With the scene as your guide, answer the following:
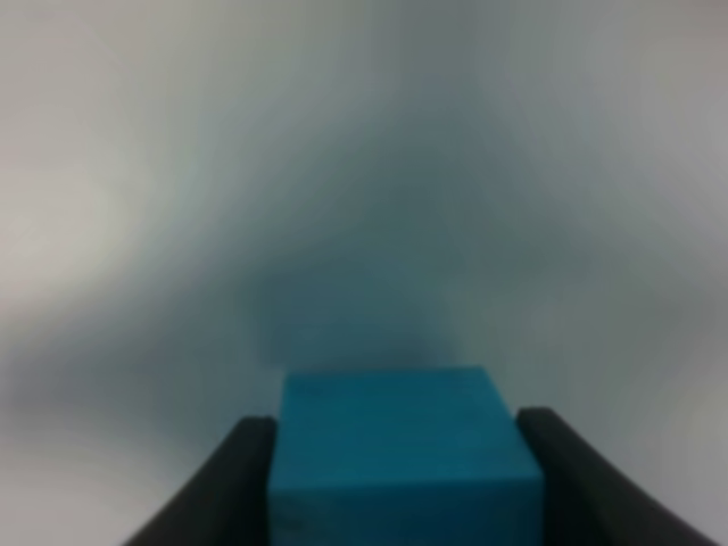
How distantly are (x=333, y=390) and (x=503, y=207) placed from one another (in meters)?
0.047

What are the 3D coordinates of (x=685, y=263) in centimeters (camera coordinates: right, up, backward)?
(6.5, 0.2, -14.2)

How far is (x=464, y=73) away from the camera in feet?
0.407

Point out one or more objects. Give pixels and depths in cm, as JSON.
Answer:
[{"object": "cube", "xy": [404, 449], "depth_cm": 11.1}]

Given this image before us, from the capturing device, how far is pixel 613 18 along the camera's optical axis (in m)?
0.127

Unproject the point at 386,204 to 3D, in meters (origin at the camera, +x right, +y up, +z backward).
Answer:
(0.004, 0.013, -0.128)

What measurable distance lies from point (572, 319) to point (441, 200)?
37 millimetres

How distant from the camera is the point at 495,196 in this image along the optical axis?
13.1 cm

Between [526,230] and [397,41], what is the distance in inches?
1.68

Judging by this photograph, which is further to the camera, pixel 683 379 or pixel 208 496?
pixel 683 379

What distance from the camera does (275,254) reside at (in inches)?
5.01

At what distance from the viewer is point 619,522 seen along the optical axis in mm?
97

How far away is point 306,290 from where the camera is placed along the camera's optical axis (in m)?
0.131

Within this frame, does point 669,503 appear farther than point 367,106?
No

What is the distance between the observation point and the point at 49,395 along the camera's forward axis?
126 millimetres

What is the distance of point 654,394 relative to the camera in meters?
0.149

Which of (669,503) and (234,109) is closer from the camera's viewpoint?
(669,503)

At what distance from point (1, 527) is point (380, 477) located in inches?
3.03
